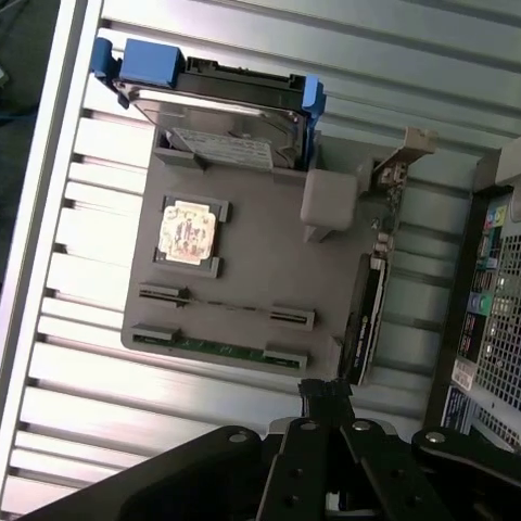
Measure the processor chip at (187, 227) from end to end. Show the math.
Physical size ≈ 4.9 cm
Edges: (182, 261), (192, 202)
Size in pixels = sqrt((192 - 182)^2 + (261 - 202)^2) = 60 px
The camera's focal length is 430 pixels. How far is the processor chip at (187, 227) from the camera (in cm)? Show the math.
Distance = focal length * physical size / size in pixels = 430 * 4.9 / 60 = 35.1 cm
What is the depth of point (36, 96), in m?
1.18
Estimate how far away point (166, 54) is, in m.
0.21
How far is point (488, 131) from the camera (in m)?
0.38
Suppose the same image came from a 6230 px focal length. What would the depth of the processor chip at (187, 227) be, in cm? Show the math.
Distance = focal length * physical size / size in pixels = 6230 * 4.9 / 60 = 508.8 cm
